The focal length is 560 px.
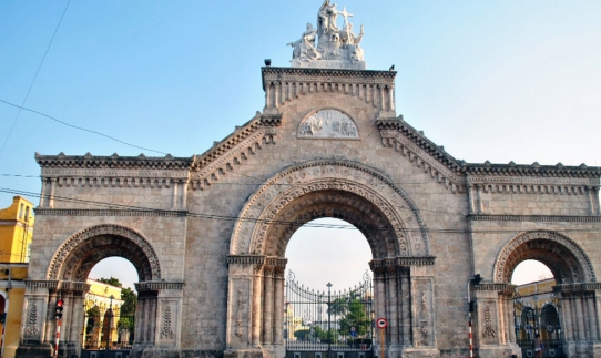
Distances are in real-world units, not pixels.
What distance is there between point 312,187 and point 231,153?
12.9ft

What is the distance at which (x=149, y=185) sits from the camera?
24198 mm

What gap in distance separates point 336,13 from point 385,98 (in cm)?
518

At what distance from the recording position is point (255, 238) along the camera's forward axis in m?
23.9

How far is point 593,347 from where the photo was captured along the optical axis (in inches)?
912

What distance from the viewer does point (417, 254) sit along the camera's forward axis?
78.8 ft

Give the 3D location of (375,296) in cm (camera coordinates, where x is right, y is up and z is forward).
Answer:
(336, -527, 2501)

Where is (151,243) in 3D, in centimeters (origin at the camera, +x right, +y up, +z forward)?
(-623, -269, 2349)

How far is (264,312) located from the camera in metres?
24.2

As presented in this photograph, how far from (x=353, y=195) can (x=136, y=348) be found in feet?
36.5

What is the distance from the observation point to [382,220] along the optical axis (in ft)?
81.9

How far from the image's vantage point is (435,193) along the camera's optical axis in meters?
25.0

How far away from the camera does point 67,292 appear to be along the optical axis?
23.8 m

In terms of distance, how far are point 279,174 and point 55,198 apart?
31.3 feet

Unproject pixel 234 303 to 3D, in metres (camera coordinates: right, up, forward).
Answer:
(-2.71, -5.10, 23.00)

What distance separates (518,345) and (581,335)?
268cm

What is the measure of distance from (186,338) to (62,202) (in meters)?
7.84

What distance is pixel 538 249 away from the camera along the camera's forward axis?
25118 mm
